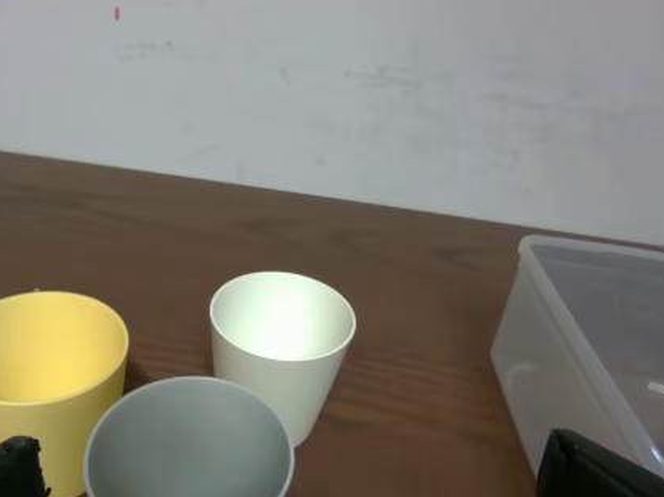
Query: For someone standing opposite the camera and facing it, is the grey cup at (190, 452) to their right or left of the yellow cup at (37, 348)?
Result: left
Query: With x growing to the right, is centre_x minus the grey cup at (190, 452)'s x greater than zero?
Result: yes
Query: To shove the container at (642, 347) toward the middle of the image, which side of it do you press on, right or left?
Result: right
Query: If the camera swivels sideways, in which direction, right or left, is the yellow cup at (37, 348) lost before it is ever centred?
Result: right
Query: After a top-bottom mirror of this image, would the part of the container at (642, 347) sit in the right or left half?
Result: right
